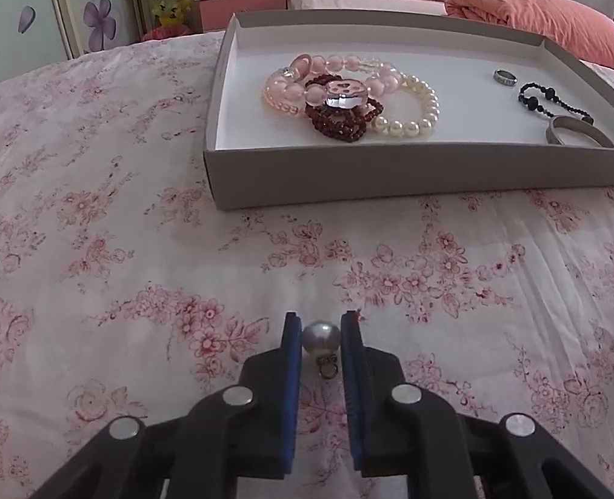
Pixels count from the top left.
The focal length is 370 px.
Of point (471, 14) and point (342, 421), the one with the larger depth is point (471, 14).
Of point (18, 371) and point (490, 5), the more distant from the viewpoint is point (490, 5).
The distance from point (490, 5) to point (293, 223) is 130 cm.
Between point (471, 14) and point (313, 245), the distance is 147 cm.
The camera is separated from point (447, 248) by 16 cm.
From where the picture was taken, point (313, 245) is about 16 cm away.
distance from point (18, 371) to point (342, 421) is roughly 14 cm
